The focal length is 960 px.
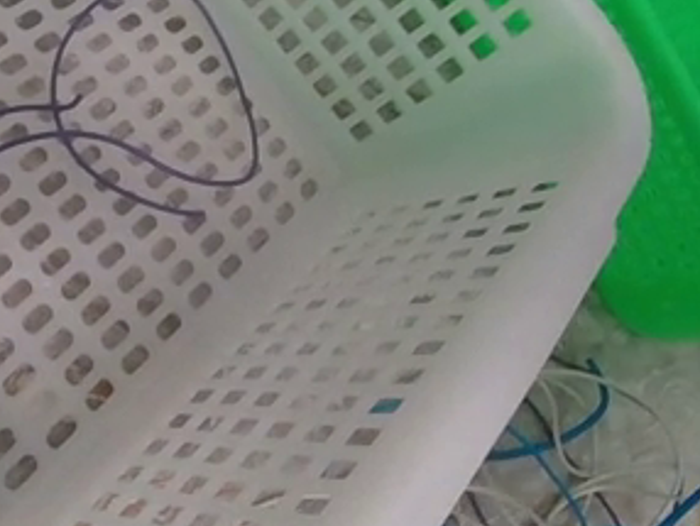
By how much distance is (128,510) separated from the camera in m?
0.241

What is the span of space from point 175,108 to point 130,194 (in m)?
0.045

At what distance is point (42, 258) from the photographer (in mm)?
278

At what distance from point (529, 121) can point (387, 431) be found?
0.432 feet

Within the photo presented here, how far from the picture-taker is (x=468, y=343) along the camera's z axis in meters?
0.236

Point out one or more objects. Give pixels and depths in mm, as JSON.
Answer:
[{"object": "white basket", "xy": [444, 192], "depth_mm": 317}]

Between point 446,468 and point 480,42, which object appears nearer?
point 446,468

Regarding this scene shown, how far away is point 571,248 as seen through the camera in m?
0.263

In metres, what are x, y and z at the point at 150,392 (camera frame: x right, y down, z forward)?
(-0.059, 0.038, 0.285)

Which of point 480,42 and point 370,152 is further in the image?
point 370,152

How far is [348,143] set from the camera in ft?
1.148

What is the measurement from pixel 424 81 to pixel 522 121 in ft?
0.124

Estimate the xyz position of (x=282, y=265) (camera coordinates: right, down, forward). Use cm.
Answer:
(-2.3, 0.0, 32.4)

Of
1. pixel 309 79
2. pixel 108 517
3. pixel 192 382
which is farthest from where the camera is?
pixel 309 79

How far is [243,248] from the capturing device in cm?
32.1

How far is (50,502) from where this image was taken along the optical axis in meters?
0.258

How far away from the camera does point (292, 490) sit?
0.216 meters

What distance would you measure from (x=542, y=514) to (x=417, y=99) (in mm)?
159
